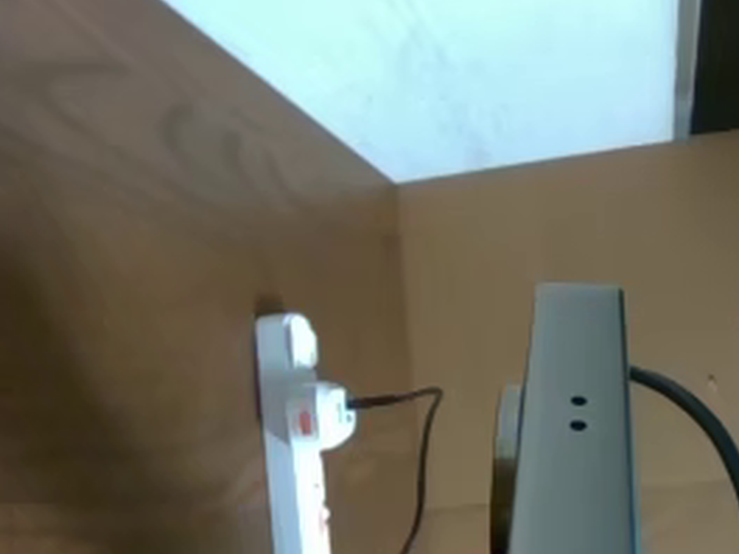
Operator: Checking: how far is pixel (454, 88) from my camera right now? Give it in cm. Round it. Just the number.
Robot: 87
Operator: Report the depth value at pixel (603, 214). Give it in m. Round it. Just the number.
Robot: 1.08
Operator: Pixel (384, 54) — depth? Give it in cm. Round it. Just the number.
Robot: 78
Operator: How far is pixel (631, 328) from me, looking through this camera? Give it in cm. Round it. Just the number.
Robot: 105
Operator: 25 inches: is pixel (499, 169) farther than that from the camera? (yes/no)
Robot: Yes.
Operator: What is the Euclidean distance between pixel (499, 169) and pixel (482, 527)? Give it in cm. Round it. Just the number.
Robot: 44
